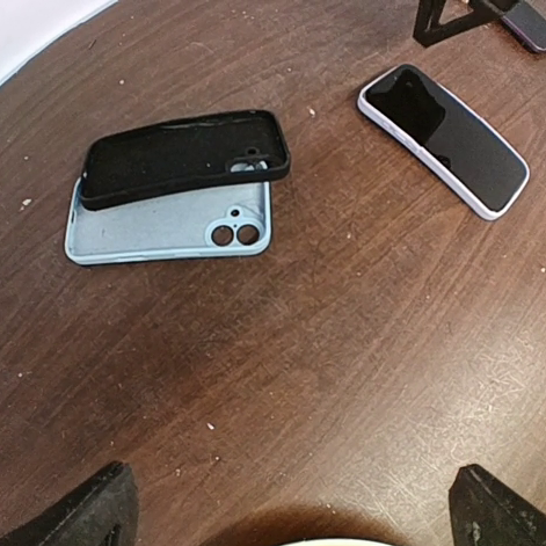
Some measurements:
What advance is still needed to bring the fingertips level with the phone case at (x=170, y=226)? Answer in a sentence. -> In the gripper's forward direction, the gap from the tips to the phone case at (x=170, y=226) measures 19.6 centimetres.
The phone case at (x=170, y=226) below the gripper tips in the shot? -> No.
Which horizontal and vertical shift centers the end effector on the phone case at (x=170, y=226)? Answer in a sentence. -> Lining the jaws up with the phone case at (x=170, y=226) requires a translation of 8.8 centimetres to the left and 1.8 centimetres up.
